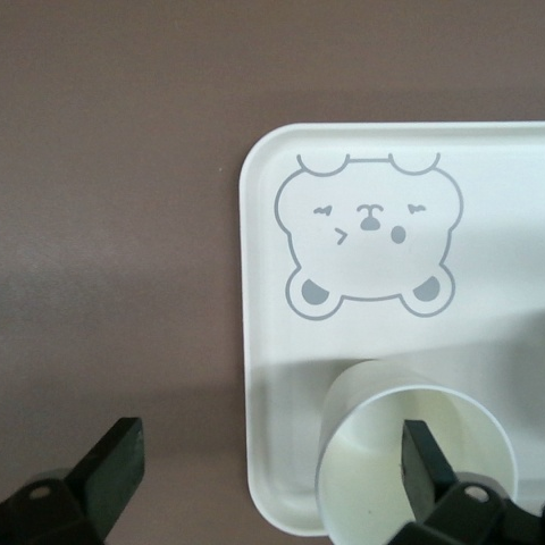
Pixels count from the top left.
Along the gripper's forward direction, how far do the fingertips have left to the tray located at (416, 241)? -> approximately 8.5 centimeters
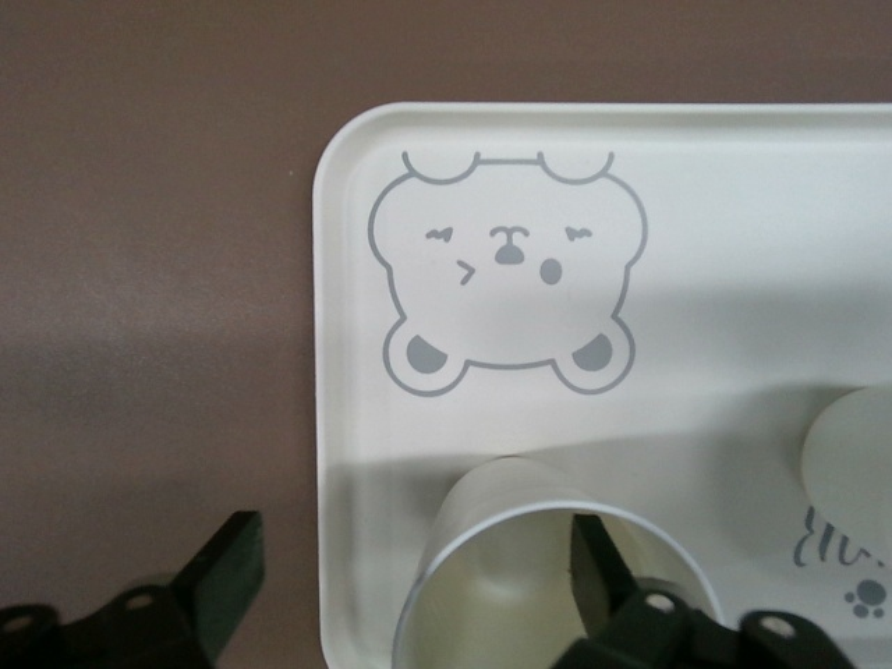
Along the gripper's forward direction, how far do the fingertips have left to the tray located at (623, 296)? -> approximately 4.5 centimeters
